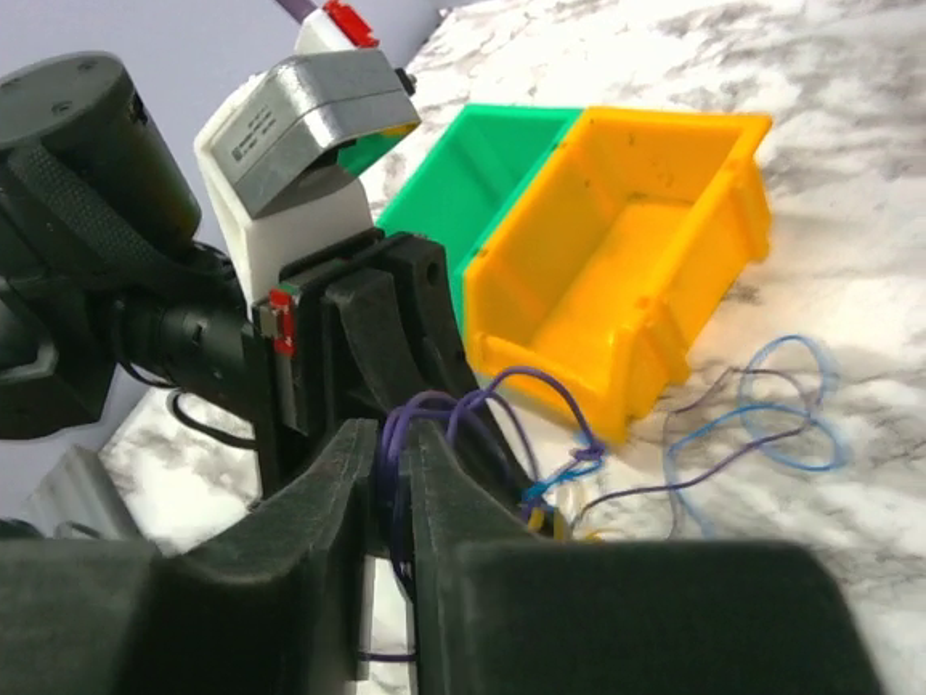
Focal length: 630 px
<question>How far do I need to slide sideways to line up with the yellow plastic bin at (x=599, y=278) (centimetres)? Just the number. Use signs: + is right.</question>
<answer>13.1</answer>
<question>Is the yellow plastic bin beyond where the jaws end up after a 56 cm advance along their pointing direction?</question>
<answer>No.</answer>
